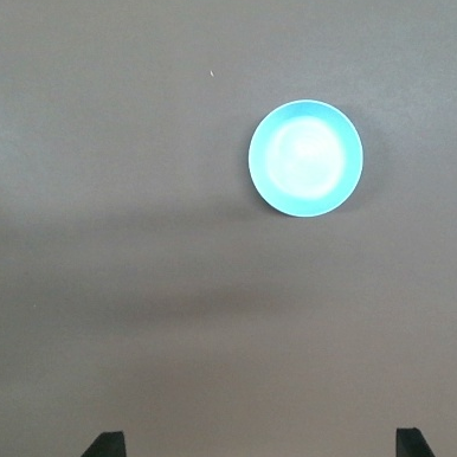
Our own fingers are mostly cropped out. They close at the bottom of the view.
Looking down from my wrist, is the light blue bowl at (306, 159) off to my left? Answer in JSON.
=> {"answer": false}
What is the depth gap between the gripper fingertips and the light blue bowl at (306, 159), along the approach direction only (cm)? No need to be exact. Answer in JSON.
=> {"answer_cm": 37}
